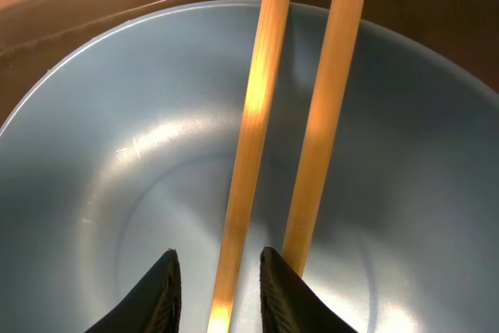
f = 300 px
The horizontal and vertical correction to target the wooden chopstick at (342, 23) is 3.2 centimeters right and 7.2 centimeters up.
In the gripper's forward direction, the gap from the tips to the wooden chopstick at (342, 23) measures 1.1 centimeters.
